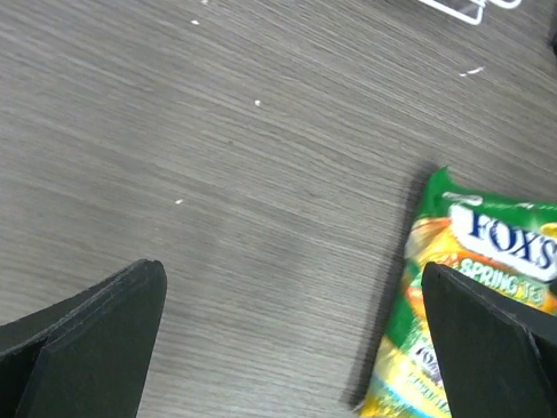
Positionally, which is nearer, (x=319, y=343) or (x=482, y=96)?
(x=319, y=343)

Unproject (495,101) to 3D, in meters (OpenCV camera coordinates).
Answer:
(0.154, -0.077, 0.311)

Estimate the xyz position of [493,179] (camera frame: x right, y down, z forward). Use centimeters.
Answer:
(14.9, -2.0, 30.3)

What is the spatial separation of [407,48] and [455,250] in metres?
0.136

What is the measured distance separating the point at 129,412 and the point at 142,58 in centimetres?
18.4

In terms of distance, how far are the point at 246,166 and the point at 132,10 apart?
101 mm

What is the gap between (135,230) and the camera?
233 millimetres

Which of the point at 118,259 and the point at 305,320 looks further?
the point at 305,320

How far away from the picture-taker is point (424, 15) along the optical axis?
300 mm

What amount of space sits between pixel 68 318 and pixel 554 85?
36.4 centimetres

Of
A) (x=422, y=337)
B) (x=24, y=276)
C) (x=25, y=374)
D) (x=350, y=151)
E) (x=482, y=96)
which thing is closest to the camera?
(x=25, y=374)

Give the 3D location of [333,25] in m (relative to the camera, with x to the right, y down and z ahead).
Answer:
(0.034, -0.114, 0.278)

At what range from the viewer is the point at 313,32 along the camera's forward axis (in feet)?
0.898

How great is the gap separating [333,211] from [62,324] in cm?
19.0

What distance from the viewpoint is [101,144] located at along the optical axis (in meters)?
0.232

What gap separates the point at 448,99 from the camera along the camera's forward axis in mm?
299

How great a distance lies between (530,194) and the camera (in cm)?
31.2

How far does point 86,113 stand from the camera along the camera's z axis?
0.232 meters

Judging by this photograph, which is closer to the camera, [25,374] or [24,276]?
[25,374]

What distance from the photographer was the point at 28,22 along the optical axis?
22.8cm

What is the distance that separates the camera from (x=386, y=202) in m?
0.277

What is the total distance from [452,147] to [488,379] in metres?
0.225

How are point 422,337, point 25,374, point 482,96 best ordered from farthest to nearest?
point 482,96
point 422,337
point 25,374
